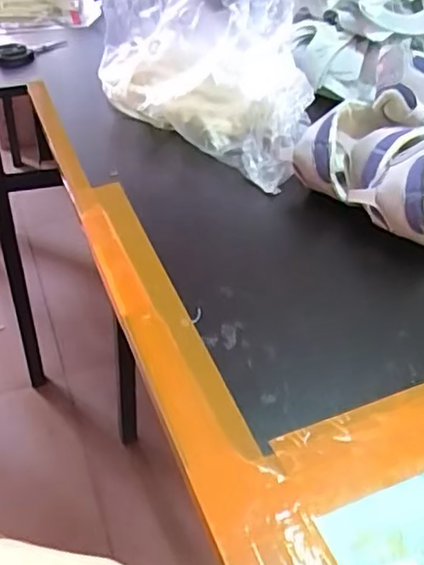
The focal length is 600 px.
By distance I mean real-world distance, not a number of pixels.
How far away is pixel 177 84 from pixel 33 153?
1.64 m

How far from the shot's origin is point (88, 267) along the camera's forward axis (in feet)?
5.25

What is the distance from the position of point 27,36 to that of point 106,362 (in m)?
0.71

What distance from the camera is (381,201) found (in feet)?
1.61

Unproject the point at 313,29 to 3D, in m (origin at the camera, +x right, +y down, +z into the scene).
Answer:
(0.130, -0.322, 0.745)

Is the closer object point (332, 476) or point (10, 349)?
point (332, 476)

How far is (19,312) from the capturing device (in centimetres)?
152.8

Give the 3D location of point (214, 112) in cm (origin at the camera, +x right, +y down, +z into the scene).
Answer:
(0.3, -18.8, 65.2)

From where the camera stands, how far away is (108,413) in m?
1.30

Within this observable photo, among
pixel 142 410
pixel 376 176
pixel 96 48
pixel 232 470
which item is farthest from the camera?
pixel 142 410

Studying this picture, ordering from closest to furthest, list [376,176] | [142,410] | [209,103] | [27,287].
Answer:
[376,176]
[209,103]
[142,410]
[27,287]

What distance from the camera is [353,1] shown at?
72.1 centimetres

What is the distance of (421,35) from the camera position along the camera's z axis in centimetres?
68.2

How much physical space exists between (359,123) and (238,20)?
166 millimetres

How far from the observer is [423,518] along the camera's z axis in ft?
1.10

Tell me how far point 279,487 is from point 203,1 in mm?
479

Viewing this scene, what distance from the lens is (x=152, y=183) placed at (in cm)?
63.5

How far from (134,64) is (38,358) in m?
0.93

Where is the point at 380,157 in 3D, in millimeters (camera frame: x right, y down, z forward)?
(141, -105, 504)

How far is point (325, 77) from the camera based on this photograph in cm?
71.3

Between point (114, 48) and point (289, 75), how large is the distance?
0.758ft

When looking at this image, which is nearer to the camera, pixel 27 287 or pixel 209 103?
pixel 209 103
